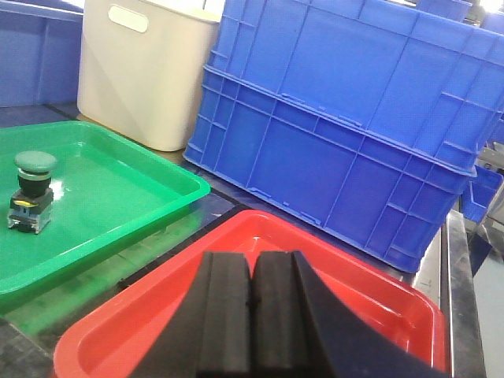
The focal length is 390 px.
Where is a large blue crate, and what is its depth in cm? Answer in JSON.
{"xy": [376, 194], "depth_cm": 54.4}
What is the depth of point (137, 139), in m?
0.68
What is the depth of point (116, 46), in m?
0.64
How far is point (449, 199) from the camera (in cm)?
50.6
